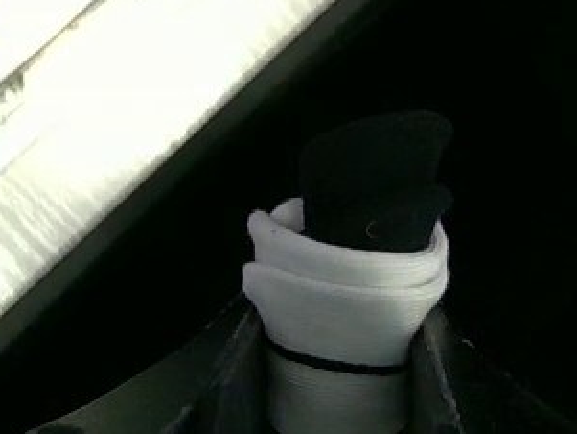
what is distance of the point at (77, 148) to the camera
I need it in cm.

Relative to the camera, the point at (77, 148) sits at a depth of 22.0 cm.

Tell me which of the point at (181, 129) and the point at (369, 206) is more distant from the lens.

Of the point at (181, 129) and the point at (369, 206), the one sitting further away is the point at (181, 129).

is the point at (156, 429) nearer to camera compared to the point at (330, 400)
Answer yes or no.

Yes.

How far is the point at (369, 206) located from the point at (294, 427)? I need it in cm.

distance from the point at (369, 206) to the point at (294, 427) is roughly 3.9 cm

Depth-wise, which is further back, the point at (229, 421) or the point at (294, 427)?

Of the point at (229, 421) and the point at (294, 427), the more distant from the viewpoint is the point at (294, 427).

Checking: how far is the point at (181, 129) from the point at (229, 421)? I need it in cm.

The point at (181, 129) and the point at (229, 421) are 14.5 cm apart.

